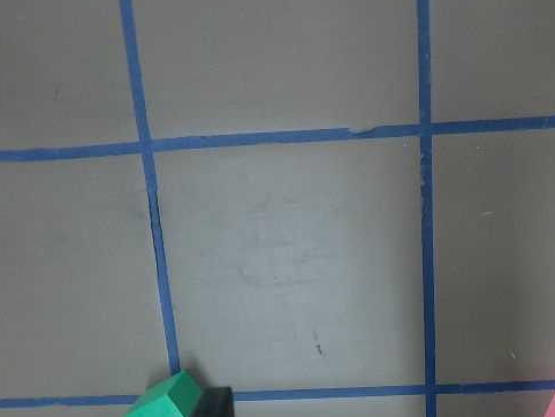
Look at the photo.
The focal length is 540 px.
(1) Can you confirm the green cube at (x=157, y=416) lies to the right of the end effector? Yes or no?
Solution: No
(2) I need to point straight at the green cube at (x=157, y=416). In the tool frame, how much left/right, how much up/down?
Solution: Left by 18.8 centimetres; down by 15.1 centimetres
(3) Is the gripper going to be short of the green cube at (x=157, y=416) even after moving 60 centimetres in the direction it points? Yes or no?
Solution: No
